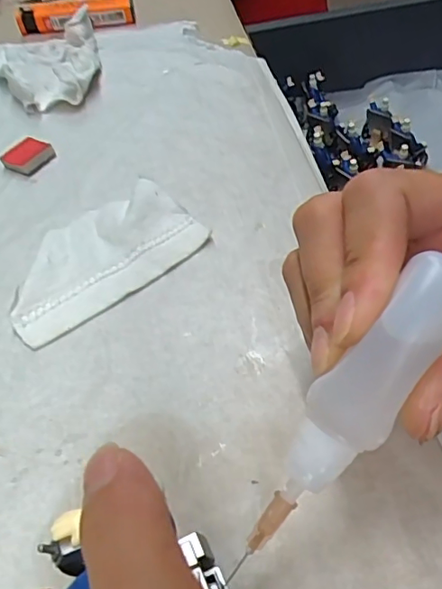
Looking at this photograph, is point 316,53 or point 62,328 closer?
point 62,328

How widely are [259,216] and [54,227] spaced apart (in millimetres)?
95

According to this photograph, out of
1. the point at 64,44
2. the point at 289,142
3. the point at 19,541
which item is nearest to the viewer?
the point at 19,541

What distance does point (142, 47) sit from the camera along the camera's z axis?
370mm

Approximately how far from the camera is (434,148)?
0.635 m

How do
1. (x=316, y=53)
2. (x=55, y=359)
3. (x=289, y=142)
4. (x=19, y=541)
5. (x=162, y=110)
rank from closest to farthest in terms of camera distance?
(x=19, y=541), (x=55, y=359), (x=289, y=142), (x=162, y=110), (x=316, y=53)

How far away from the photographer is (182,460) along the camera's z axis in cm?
17.0

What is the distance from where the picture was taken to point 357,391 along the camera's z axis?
0.121 metres

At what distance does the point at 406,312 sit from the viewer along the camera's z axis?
0.395ft

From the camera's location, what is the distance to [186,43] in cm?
37.1

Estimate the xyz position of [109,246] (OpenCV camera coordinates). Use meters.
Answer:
(-0.049, -0.020, 0.239)

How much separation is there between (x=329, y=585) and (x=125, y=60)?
0.336 m

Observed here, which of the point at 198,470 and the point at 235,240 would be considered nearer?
the point at 198,470

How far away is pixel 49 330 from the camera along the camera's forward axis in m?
0.212

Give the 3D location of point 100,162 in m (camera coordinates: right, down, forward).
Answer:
(-0.062, -0.068, 0.289)

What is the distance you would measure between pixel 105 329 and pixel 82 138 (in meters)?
0.140

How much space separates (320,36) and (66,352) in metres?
0.643

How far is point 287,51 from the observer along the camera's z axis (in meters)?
0.718

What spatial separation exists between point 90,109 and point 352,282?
0.816 ft

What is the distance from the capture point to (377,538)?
145mm

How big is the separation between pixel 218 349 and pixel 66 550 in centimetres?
9.4

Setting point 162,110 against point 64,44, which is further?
point 64,44

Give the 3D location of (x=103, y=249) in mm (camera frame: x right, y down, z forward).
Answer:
(-51, -19, 238)
